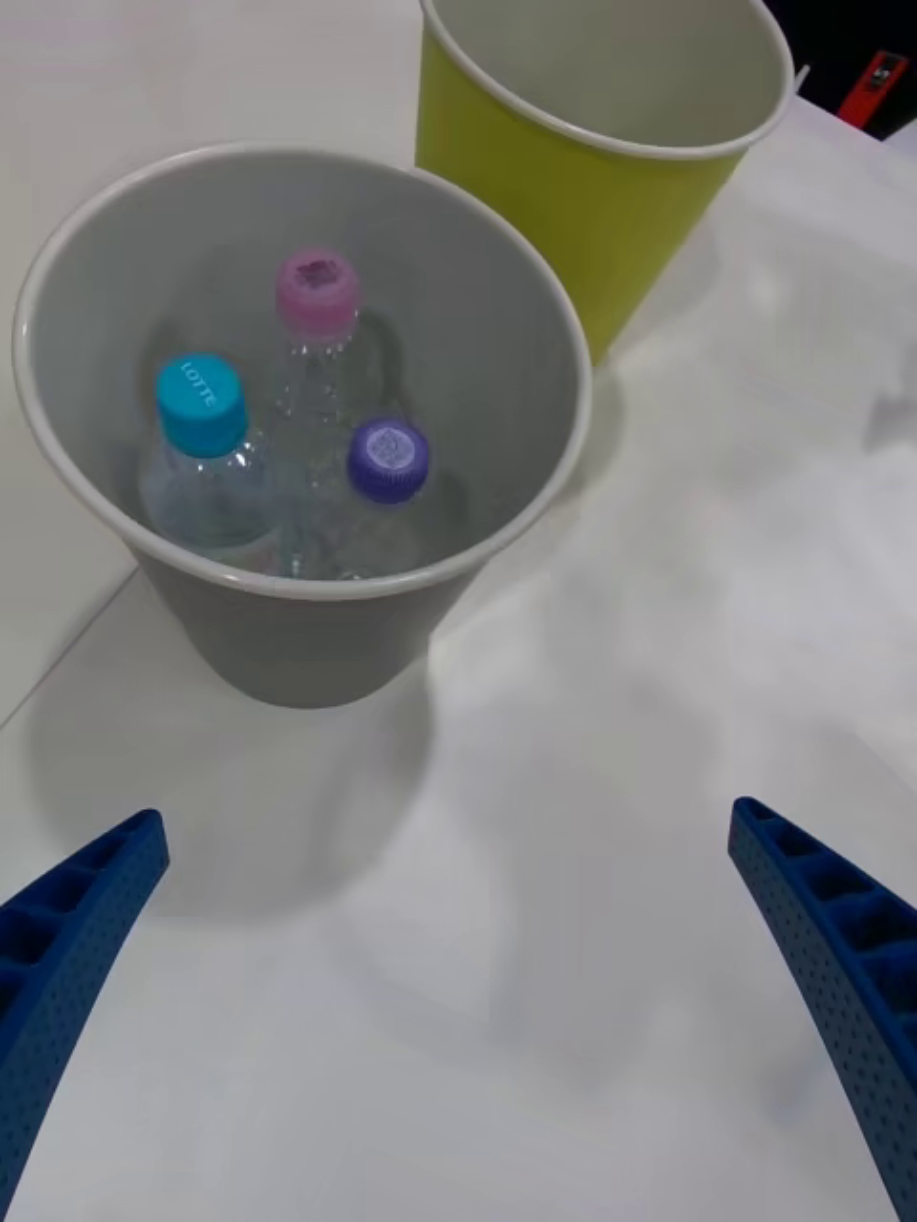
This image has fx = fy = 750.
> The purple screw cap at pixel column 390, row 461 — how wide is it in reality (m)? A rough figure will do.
About 0.03 m
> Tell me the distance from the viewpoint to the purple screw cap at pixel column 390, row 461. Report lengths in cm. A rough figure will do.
About 28 cm
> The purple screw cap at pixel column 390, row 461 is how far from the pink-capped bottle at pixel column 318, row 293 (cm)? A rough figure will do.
About 8 cm
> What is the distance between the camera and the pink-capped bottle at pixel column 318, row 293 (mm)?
About 295 mm
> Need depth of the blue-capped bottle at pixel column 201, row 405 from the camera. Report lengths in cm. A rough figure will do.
About 27 cm
